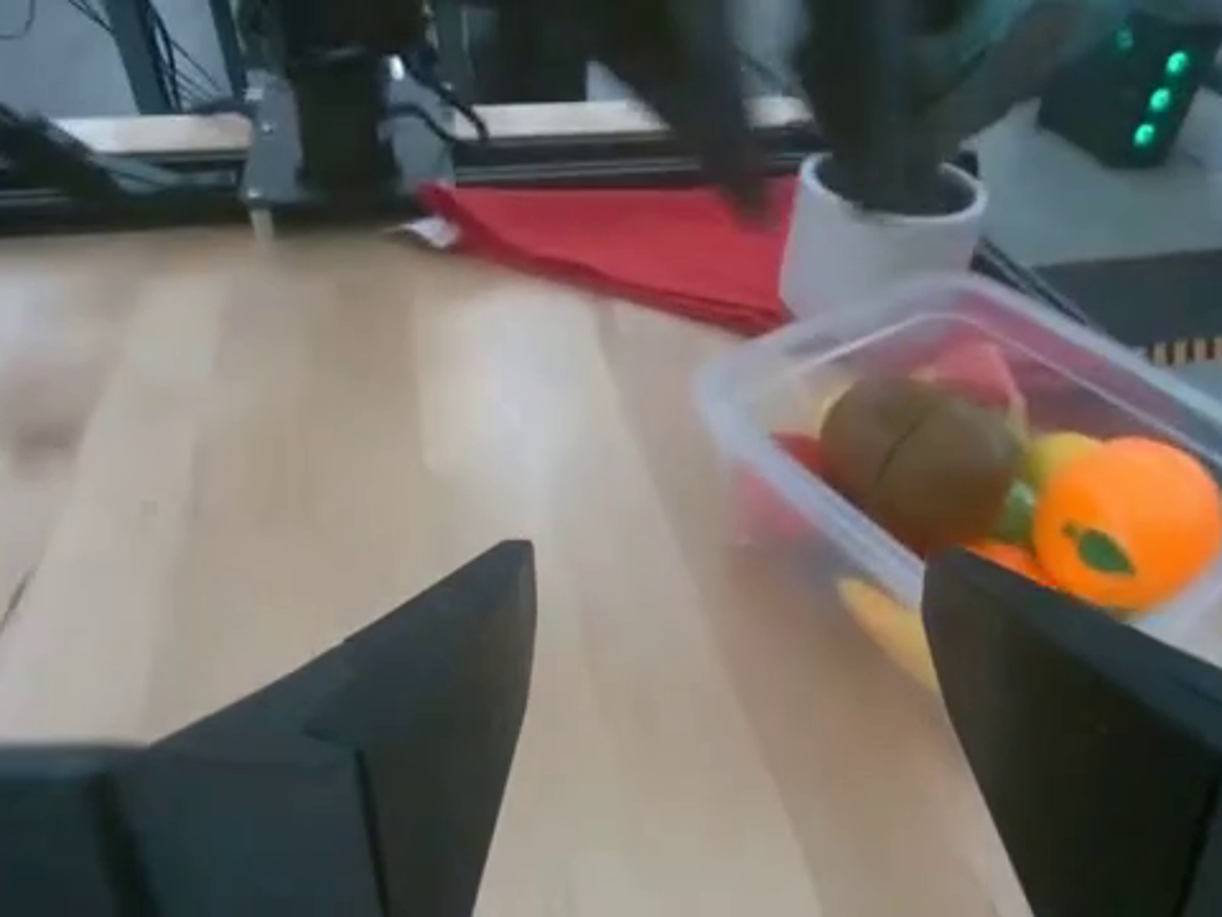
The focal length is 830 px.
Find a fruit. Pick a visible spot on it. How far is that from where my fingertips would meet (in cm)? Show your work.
Where the fingertips would meet: pixel (736, 589), depth ≈ 10.9 cm
Fruit: pixel (922, 449), depth ≈ 27.1 cm
Forward = object depth - fingertip depth = 27.1 - 10.9 = 16.2 cm
Right of the fingertips ≈ 7.7 cm
Down from the fingertips ≈ -1.8 cm
Total distance = sqrt(forward^2 + right^2 + down^2) = sqrt(16.2^2 + 7.7^2 + (-1.8)^2) = 18.0 cm
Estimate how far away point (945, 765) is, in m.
0.269
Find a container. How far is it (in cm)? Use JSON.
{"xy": [1098, 393], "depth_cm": 34.3}
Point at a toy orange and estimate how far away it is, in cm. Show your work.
Position in the image: (1131, 526)
Opposite edges: (1069, 464), (1186, 581)
Apparent size = sqrt((1186 - 1069)^2 + (581 - 464)^2) = 165 px
Physical size ≈ 4.9 cm
Depth = focal length * physical size / apparent size = 830 * 4.9 / 165 = 24.6 cm
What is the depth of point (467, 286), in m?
0.470
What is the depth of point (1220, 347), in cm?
204.8
